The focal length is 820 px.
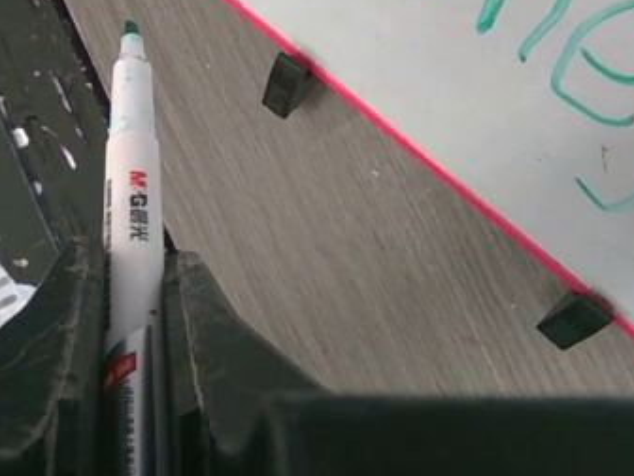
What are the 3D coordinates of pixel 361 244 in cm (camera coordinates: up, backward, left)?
(-0.2, -37.1, -1.8)

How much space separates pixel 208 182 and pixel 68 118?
88 millimetres

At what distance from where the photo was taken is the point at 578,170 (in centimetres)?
27.2

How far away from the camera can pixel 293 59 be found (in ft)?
1.099

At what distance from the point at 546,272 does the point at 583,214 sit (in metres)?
0.065

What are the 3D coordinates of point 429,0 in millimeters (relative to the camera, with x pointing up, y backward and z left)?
(74, -262, -34)

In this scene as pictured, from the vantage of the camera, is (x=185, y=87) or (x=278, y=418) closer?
(x=278, y=418)

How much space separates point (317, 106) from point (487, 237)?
8.9cm

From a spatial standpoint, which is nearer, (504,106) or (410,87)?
(504,106)

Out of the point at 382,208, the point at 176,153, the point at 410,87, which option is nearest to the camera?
the point at 410,87

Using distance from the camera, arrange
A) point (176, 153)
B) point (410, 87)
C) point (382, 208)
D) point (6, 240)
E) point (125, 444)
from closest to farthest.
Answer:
point (125, 444)
point (410, 87)
point (382, 208)
point (176, 153)
point (6, 240)

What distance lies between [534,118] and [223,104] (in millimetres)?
160

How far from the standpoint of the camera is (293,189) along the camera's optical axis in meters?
0.377

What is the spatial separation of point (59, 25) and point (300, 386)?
14.38 inches

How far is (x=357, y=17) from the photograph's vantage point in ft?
0.964

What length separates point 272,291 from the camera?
0.389m

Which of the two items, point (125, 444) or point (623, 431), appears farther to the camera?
point (125, 444)

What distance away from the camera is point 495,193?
30.9 cm

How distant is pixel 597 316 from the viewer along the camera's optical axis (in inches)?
12.34

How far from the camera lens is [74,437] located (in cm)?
7.9

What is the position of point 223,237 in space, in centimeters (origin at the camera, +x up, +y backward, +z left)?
(0.1, -39.3, 4.6)

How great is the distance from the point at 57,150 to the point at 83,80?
0.135 ft

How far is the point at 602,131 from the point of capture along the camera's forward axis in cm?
25.2
